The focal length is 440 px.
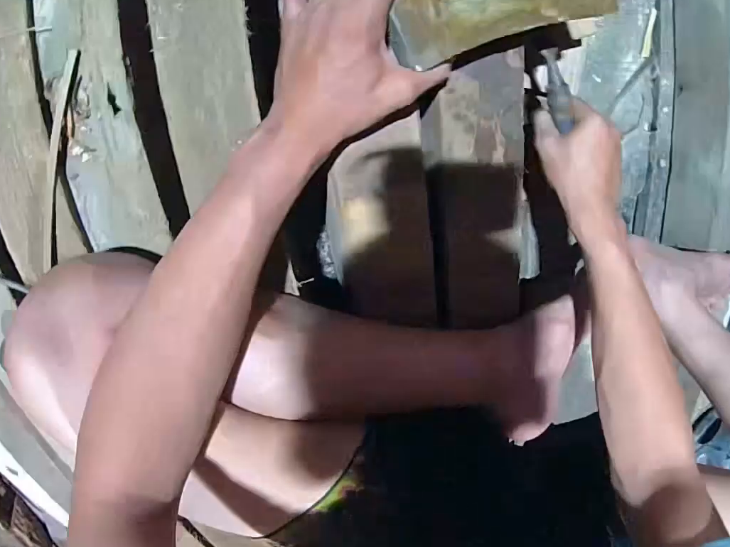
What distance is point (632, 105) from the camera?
44.5 cm

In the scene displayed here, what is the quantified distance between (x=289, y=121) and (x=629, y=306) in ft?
0.911

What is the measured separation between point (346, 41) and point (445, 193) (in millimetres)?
152

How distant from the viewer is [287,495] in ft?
0.924

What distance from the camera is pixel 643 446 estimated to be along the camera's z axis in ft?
0.852

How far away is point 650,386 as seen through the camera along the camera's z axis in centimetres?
27.0

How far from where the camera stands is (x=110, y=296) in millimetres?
225

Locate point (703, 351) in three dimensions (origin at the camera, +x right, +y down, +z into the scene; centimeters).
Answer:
(35.5, 7.2, 35.7)

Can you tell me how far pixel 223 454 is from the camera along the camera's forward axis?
0.851ft

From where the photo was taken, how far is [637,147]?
18.48 inches

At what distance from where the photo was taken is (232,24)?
24.7 cm

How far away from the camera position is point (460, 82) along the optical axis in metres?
0.298

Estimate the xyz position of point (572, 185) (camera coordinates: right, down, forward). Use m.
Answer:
(0.169, -0.078, 0.331)

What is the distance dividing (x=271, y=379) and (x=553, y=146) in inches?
11.53

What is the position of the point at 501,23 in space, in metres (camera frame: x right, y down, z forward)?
(0.078, -0.165, 0.240)
